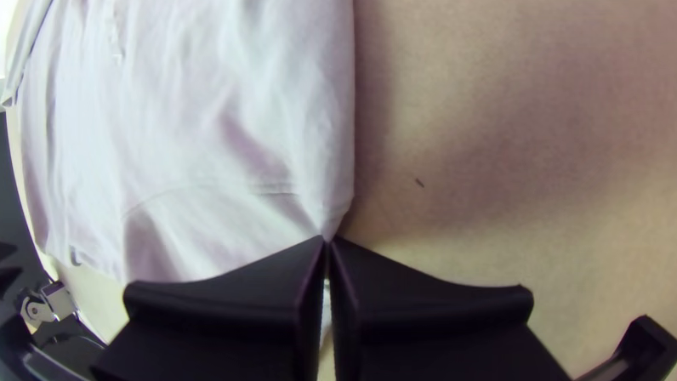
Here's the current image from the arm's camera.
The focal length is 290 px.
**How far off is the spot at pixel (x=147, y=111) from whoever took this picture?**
13.0 centimeters.

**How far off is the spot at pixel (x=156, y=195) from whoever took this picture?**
14.7 centimeters.

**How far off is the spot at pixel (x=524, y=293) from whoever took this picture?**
4.5 centimeters.

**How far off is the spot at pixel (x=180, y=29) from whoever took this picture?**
10.8 centimeters.

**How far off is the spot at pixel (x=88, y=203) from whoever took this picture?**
19.1 centimeters.

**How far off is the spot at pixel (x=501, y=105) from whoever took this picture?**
8.2 centimeters.

